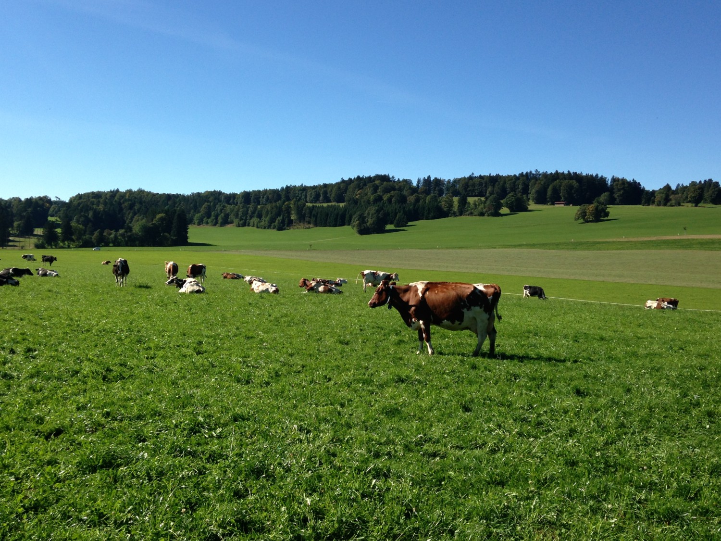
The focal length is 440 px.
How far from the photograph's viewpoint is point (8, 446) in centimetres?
661

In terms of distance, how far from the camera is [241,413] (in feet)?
27.4

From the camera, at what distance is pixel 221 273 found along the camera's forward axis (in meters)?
52.7

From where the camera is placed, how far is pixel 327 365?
463 inches

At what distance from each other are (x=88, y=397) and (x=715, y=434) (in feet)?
39.1

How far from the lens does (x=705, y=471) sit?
6898mm

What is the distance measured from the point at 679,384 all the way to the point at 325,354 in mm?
9216

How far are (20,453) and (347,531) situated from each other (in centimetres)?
496

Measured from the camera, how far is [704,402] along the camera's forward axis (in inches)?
387

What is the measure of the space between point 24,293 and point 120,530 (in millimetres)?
21826

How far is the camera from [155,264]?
2672 inches

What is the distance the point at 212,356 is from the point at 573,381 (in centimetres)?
945

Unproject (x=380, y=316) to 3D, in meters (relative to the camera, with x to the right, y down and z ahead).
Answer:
(0.93, 2.08, 20.23)

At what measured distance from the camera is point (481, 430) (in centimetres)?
812

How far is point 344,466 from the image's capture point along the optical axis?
669 centimetres

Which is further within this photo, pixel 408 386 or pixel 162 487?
pixel 408 386

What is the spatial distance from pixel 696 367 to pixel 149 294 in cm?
2396

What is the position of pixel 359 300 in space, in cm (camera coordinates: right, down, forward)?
(-4, 181, 2659)

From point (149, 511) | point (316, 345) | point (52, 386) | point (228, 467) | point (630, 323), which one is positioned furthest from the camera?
point (630, 323)

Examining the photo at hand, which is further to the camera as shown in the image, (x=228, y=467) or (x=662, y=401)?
(x=662, y=401)

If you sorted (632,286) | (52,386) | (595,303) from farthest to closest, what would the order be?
(632,286), (595,303), (52,386)

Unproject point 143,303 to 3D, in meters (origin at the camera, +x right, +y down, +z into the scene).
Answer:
(-9.95, 1.50, 20.34)

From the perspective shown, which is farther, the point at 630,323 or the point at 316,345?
the point at 630,323
